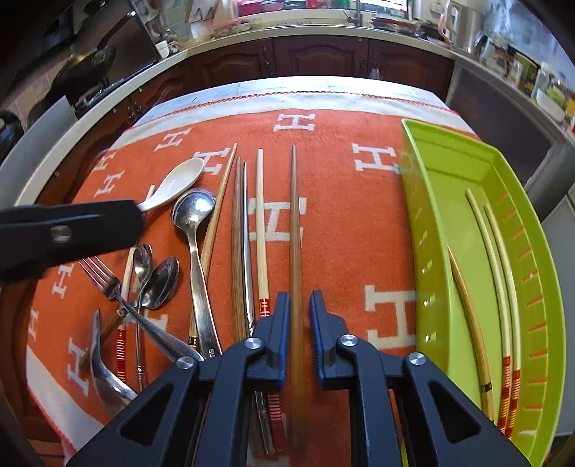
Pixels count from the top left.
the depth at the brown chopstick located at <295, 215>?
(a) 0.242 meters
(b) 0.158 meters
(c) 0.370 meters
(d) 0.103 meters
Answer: b
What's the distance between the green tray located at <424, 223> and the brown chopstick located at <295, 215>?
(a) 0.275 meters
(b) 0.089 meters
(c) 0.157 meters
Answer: b
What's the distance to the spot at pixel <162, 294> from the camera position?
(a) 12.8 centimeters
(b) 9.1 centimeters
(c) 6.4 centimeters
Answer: a
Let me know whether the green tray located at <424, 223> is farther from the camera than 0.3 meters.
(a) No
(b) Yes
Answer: a
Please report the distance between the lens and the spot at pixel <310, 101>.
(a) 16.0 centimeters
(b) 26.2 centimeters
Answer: b
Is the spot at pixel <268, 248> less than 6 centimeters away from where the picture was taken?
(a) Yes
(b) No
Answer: b
